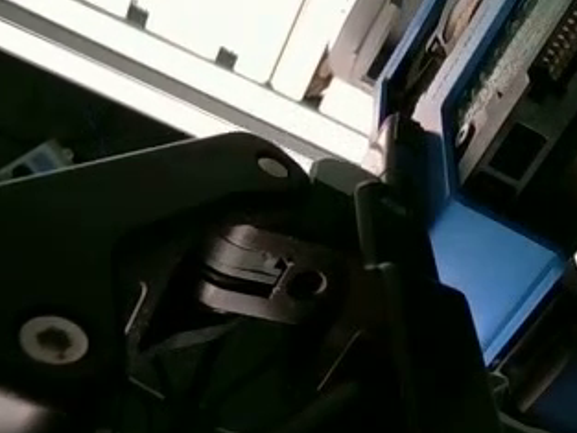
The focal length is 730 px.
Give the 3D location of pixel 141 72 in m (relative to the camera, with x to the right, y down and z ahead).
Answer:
(-0.063, -0.063, 0.335)

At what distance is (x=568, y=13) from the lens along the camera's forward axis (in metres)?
0.11

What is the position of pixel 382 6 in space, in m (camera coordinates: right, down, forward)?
(0.037, -0.082, 0.286)

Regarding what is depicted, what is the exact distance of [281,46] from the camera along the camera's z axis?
318 mm

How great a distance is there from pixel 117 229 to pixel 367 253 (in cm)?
3.5

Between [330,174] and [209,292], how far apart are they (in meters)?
0.03

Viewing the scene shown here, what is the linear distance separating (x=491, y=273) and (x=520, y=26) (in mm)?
47

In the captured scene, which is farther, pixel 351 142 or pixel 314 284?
pixel 351 142

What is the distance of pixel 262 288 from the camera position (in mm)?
109

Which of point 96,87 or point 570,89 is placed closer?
point 570,89

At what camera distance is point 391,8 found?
0.896ft

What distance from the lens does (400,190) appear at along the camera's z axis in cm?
12.7

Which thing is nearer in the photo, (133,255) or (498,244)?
(133,255)

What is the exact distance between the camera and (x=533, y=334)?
0.421ft

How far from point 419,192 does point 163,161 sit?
0.05 meters

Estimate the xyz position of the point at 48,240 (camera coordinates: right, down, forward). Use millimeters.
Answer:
(-25, 3, 83)

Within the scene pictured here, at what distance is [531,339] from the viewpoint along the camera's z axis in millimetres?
128

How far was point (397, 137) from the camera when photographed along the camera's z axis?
15.1 centimetres

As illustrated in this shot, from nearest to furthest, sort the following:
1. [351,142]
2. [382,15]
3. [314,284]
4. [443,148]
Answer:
1. [314,284]
2. [443,148]
3. [382,15]
4. [351,142]

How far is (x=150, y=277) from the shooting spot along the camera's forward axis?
9.7 centimetres

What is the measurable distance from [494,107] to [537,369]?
0.154 feet

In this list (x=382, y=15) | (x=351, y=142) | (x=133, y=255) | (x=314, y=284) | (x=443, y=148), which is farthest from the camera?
(x=351, y=142)
